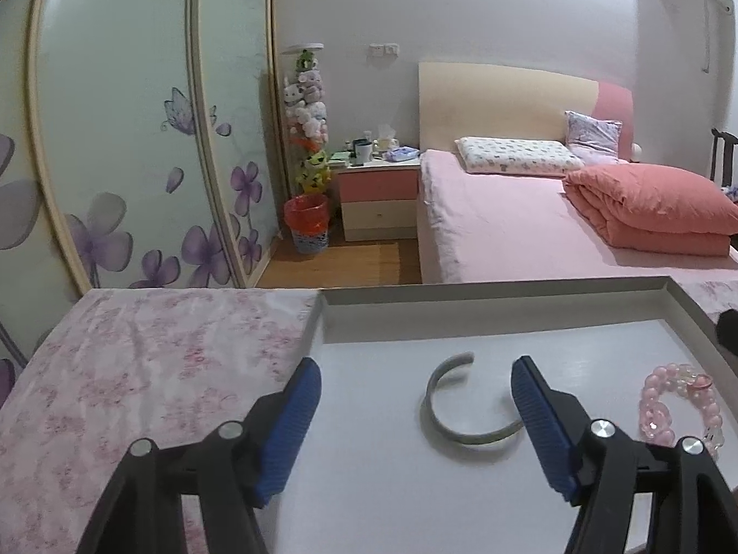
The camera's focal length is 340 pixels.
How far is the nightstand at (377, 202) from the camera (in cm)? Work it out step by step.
Actual span ≈ 44.8 cm
Edge pixels: (376, 159), (379, 239)
Span in the image = √((379 − 376)² + (239 − 159)²) = 80 px
Distance = focal length × actual span / span in the image = 340 × 44.8 / 80 = 190.4 cm
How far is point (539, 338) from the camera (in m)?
0.245
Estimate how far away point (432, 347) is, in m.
0.241
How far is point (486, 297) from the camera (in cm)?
25.6
